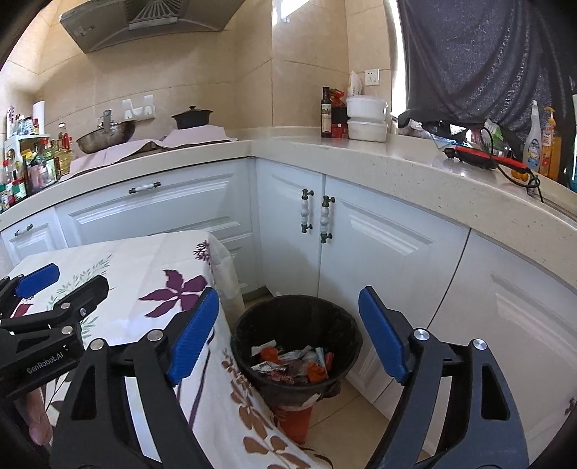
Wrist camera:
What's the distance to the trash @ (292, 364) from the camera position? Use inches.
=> 19.2
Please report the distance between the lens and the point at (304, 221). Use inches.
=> 22.6
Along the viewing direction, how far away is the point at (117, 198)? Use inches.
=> 23.0
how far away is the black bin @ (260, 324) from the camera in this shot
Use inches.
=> 20.5
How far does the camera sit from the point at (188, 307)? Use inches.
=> 10.7
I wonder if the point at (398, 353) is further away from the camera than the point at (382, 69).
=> no
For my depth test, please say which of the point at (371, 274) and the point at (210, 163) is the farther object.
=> point at (210, 163)
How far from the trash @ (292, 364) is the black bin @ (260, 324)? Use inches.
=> 5.2
